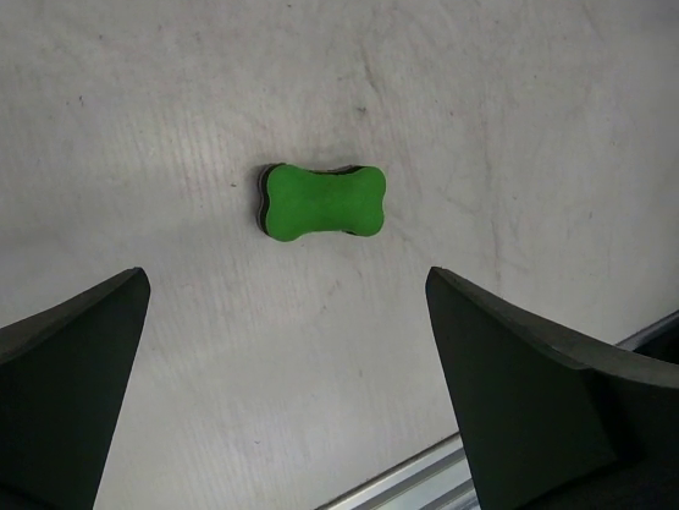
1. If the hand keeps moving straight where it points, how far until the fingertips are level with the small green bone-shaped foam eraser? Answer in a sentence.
The small green bone-shaped foam eraser lies ahead of the gripper tips, along the gripper axis, by 87 mm.
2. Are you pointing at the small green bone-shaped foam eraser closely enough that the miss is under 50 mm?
no
